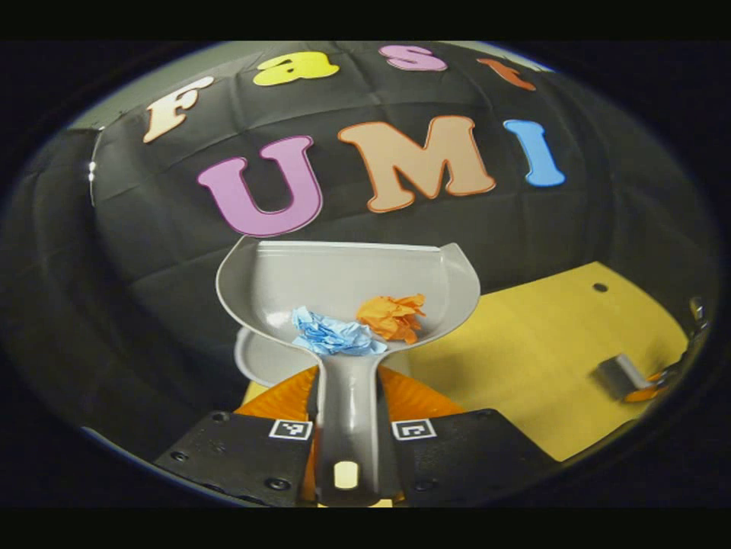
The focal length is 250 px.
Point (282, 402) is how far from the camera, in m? 0.086
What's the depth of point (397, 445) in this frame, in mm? 57
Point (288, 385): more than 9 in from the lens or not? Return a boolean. false
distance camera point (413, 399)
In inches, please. 3.6
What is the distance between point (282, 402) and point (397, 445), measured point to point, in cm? 5.4
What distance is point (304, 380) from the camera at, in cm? 10.7
